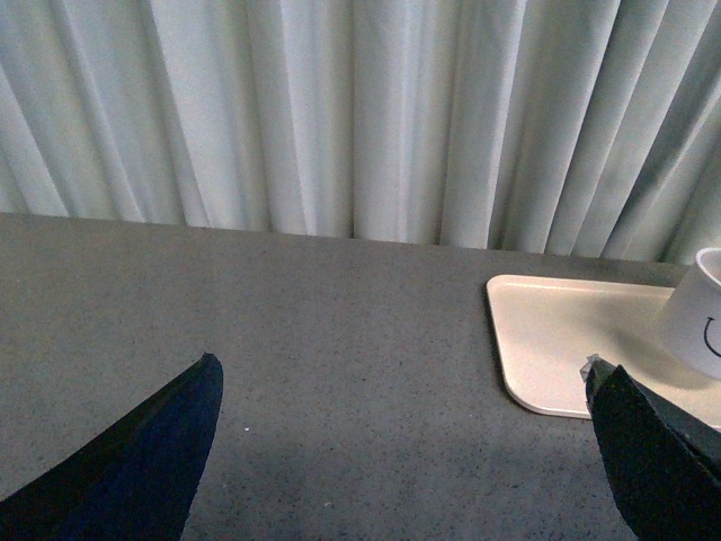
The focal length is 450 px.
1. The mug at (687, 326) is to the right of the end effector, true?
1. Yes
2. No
1
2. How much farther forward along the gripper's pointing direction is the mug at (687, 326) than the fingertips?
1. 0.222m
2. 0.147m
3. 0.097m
1
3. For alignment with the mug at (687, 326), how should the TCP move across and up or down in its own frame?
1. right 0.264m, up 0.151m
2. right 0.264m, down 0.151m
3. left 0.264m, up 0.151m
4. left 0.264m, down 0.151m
2
